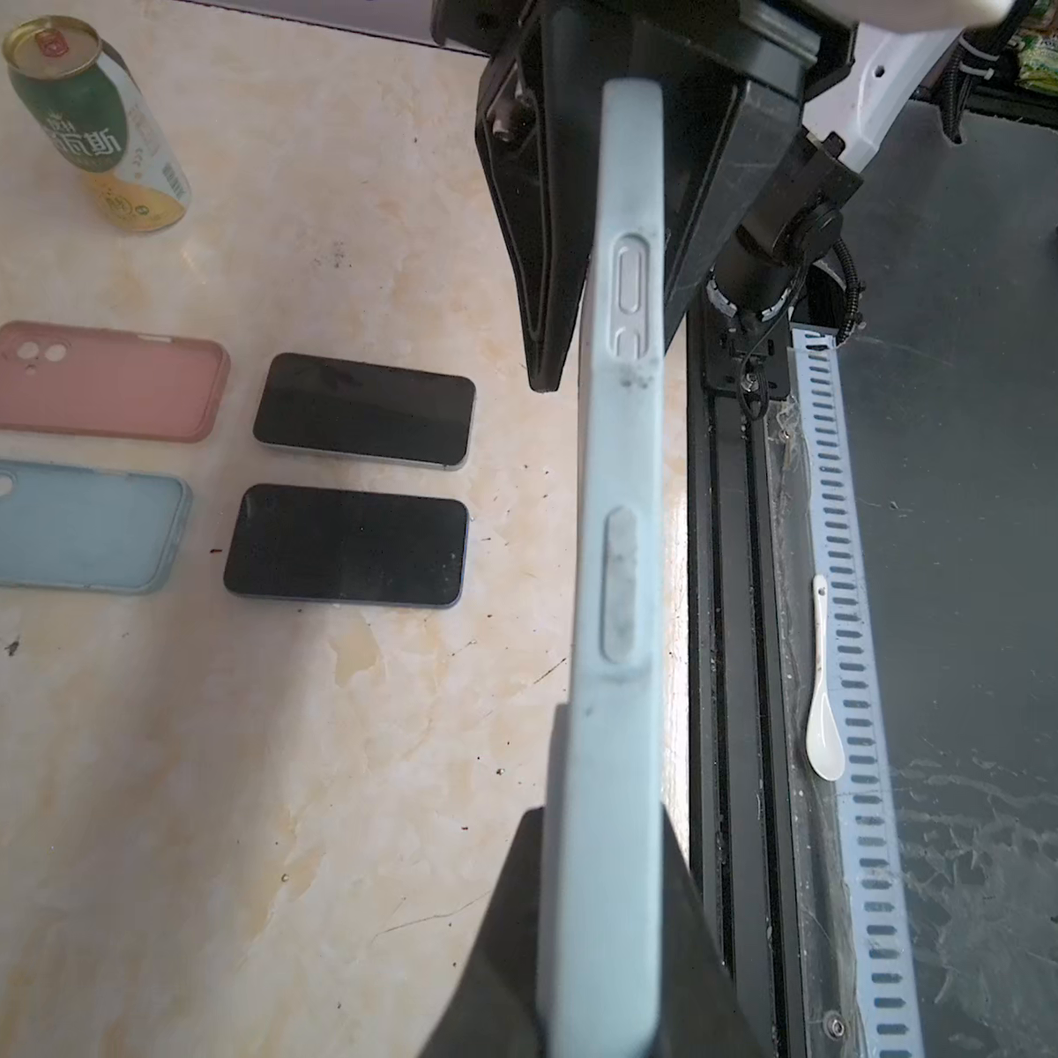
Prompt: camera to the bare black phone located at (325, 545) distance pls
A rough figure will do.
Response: Around 39 cm.

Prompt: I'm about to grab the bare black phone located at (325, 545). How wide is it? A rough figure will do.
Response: Looks like 7 cm.

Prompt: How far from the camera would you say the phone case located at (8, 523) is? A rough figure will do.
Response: Approximately 37 cm.

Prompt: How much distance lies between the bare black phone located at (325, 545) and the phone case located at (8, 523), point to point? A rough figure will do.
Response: Best guess: 19 cm.

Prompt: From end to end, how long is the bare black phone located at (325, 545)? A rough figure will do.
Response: I'd say 15 cm.

